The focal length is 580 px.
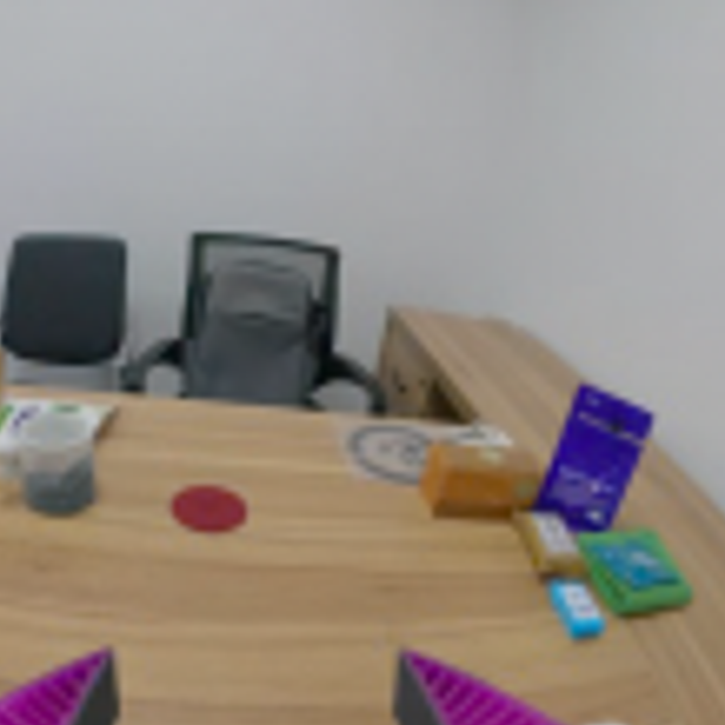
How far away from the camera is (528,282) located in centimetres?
186.0

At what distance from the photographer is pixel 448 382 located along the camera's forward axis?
4.152 feet

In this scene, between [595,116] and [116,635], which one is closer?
[116,635]

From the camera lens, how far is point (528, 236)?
6.162 ft

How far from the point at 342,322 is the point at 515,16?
4.509ft

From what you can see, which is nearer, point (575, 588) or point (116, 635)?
point (116, 635)

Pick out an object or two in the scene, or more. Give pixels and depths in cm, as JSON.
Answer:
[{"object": "small red disc", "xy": [216, 508], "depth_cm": 66.0}, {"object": "purple box", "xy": [595, 462], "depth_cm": 76.8}, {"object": "wooden table", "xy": [216, 635], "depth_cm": 47.7}, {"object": "pale cup", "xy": [56, 455], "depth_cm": 54.8}]

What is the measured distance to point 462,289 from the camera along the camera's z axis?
216.7 centimetres

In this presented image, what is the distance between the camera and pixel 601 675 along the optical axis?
519mm

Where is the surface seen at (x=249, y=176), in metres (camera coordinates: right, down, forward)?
(-0.354, -0.629, 1.847)

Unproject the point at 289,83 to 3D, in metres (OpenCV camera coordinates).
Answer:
(-0.203, -0.933, 1.758)

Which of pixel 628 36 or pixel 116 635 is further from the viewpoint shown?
pixel 628 36

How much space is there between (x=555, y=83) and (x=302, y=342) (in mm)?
1218

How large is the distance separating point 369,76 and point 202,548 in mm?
1707

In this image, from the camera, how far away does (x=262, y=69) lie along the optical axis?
172.2cm

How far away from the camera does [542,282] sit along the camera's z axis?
1.786 meters

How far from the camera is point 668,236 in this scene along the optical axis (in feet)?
4.051

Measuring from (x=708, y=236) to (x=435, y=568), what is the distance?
989 mm
